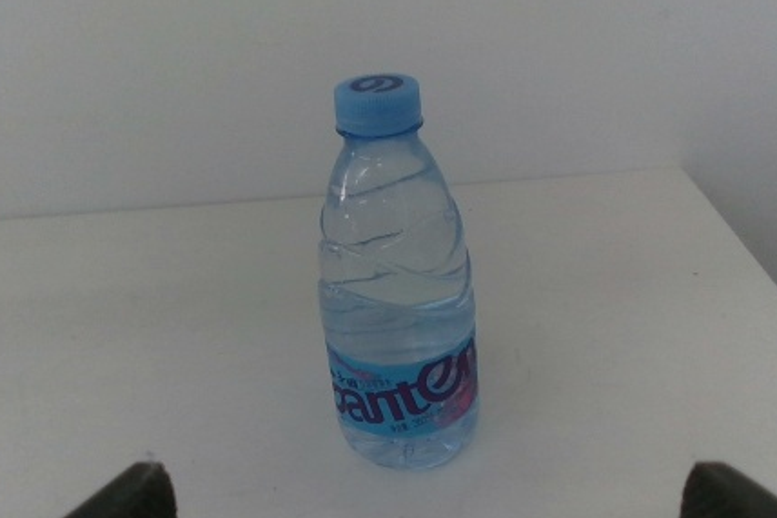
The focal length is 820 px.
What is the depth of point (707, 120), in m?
0.620
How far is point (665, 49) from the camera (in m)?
0.591
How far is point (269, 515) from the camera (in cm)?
34.7
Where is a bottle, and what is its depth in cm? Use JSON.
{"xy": [396, 304], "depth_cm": 32.0}
